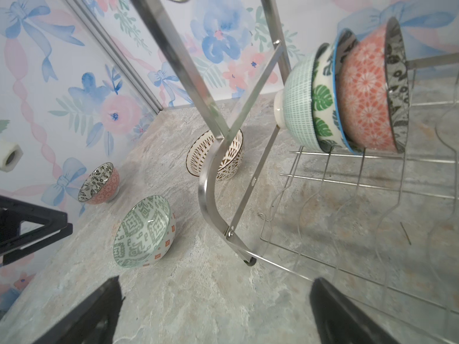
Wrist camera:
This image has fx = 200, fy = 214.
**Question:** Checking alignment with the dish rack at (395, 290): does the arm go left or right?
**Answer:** right

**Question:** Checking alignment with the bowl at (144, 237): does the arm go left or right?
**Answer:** left

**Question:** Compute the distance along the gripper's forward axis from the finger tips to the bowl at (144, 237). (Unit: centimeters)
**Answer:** 22

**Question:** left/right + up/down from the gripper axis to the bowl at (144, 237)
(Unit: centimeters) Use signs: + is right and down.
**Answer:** -13, 18

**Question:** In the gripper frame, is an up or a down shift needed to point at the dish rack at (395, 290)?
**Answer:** down

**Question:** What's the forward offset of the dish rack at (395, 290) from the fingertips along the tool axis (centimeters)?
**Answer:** 6

